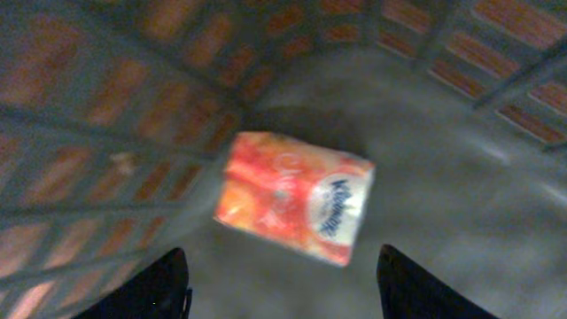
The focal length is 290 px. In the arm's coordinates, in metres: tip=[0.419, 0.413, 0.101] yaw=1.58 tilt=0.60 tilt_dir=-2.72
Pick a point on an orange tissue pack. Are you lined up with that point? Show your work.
Orange tissue pack: at (298, 184)
Spot straight below the gripper: (310, 235)
Error right in the image ≈ -0.006 m
Error up in the image ≈ 0.026 m
Image right, in the arm's axes = (cos(yaw), sin(yaw)) = (cos(1.58), sin(1.58)) = (-0.009, 1.000)
Image up, in the arm's axes = (-sin(yaw), cos(yaw)) = (-1.000, -0.009)
Move = error right × image right + error up × image up = -0.006 × (-0.009, 1.000) + 0.026 × (-1.000, -0.009) = (-0.026, -0.006) m
Goal = tip + move = (0.419, 0.413) + (-0.026, -0.006) = (0.393, 0.407) m
Distance to move = √((-0.026)² + (-0.006)²) = 0.027 m
Lined up (within 0.02 m)? 0.027 ≥ 0.02, so no
